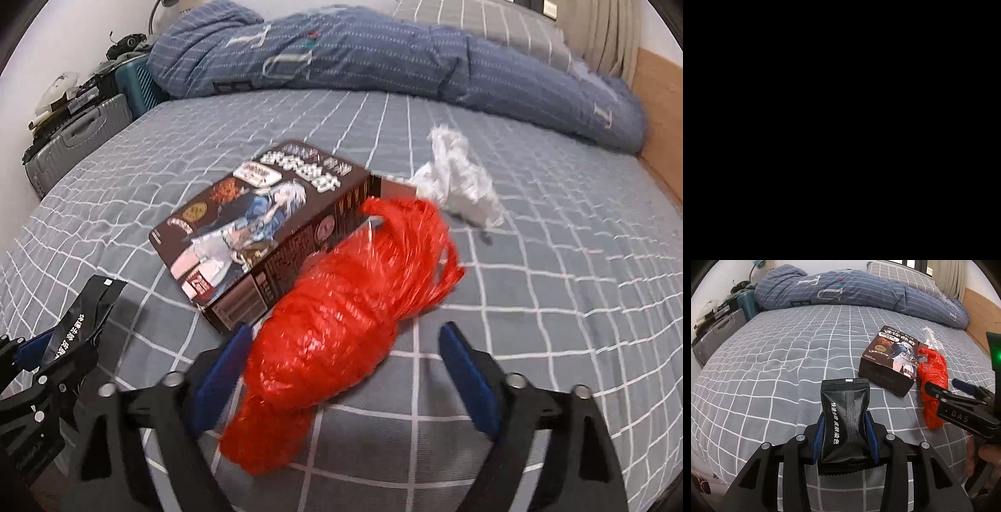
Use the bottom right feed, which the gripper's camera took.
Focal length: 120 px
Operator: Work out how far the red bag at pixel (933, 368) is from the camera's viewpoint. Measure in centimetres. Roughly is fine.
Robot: Around 16 centimetres.
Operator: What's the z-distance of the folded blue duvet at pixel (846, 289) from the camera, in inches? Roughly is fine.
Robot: Maybe 20 inches.
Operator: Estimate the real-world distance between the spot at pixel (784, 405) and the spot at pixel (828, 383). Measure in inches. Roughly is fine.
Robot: Roughly 3 inches in a straight line.
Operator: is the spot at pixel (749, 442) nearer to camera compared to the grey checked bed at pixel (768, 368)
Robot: Yes
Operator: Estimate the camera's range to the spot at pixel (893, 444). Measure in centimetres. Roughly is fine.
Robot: The spot at pixel (893, 444) sits about 7 centimetres away.
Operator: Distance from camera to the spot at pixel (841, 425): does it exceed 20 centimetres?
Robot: No
